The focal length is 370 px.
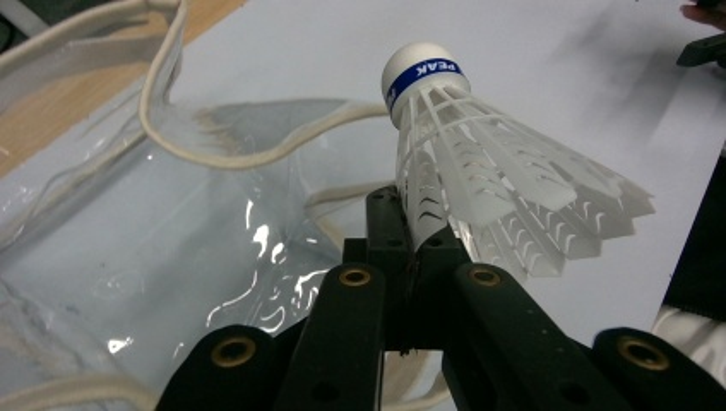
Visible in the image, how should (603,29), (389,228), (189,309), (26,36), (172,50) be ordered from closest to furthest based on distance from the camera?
(389,228)
(172,50)
(189,309)
(603,29)
(26,36)

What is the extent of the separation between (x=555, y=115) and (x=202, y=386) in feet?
1.344

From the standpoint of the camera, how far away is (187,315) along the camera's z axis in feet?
0.903

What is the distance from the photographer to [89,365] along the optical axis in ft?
0.852

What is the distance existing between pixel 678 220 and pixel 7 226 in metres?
0.573

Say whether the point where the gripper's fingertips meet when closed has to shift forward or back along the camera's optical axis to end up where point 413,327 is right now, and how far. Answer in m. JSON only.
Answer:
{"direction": "back", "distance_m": 0.032}

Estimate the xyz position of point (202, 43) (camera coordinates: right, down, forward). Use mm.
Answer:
(-167, -169, 385)

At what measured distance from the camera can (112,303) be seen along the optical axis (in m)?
0.275

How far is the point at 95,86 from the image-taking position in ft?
1.165

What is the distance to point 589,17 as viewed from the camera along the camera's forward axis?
0.439 metres

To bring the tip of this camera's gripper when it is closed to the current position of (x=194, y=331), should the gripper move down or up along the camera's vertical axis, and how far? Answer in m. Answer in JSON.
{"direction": "down", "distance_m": 0.085}

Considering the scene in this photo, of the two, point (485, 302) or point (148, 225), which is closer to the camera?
point (485, 302)

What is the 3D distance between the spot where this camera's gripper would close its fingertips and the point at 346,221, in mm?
203

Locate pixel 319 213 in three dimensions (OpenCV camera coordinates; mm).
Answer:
(-37, 6, 315)

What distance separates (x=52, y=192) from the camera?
0.306 metres

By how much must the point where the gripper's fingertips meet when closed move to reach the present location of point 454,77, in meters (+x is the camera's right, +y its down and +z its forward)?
(0.013, -0.039, -0.021)

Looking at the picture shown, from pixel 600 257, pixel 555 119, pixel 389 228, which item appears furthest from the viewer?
pixel 555 119

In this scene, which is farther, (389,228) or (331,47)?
(331,47)

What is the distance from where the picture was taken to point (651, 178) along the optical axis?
354 mm

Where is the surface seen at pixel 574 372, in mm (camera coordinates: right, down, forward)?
(29, 23, 51)

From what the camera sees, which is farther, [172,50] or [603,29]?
[603,29]

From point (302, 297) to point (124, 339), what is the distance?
13.1cm

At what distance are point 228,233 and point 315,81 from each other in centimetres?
17.8

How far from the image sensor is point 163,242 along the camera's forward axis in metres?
0.293

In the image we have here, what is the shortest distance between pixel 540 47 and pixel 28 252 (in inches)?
20.58

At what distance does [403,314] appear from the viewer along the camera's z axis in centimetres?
8.2

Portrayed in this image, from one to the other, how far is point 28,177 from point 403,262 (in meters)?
0.373
